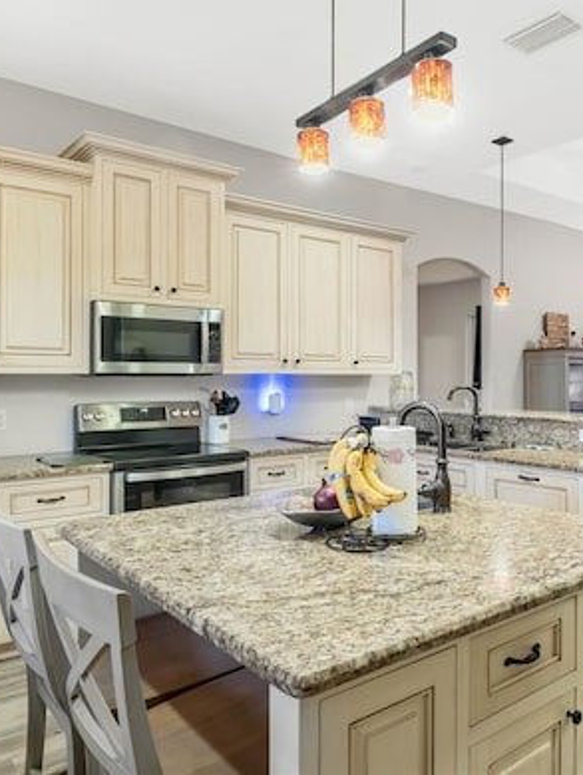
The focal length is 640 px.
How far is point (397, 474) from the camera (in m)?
1.628
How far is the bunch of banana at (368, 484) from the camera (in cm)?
157.7
